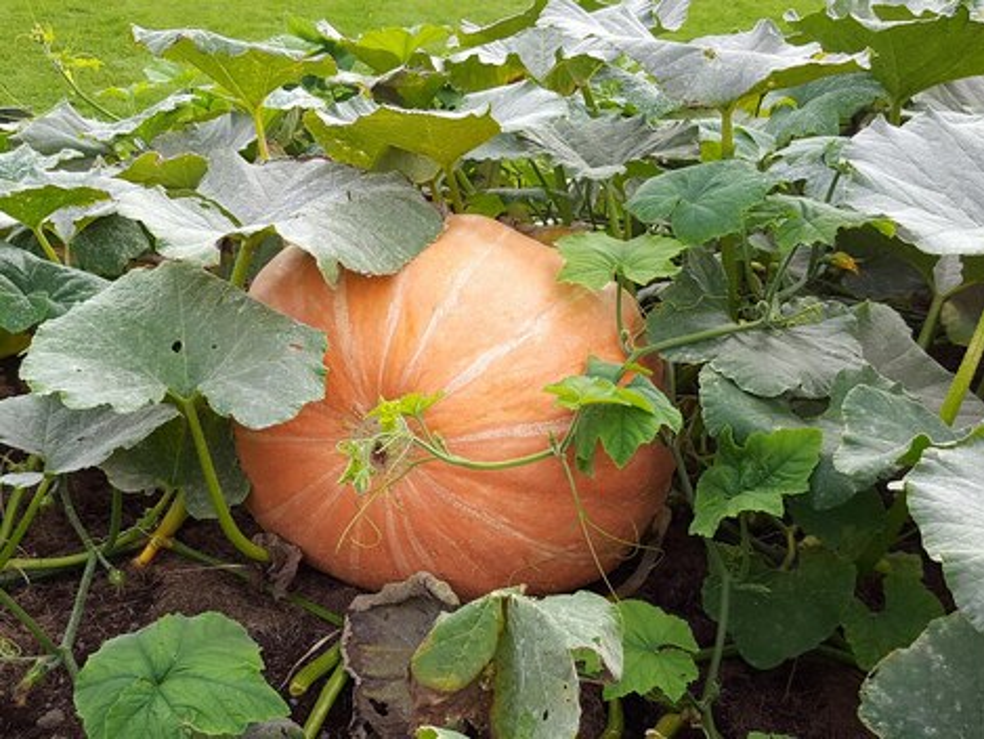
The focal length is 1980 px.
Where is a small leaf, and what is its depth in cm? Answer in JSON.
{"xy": [179, 349], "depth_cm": 248.5}
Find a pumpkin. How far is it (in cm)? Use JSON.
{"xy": [481, 414], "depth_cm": 256.7}
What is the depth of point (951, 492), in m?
2.088
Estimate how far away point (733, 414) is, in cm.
247.2
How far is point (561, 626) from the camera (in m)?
2.166
